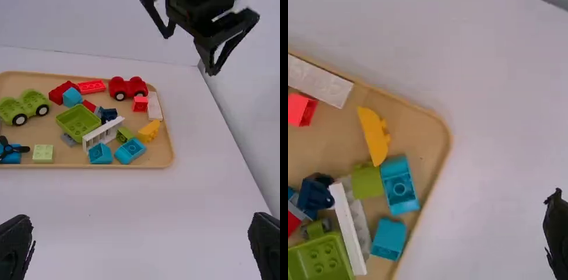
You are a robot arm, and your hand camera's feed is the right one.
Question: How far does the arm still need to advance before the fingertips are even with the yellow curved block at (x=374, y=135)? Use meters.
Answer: I'd say 0.177 meters.

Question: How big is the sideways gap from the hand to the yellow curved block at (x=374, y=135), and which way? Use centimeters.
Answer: Estimate: 3.9 centimeters left.

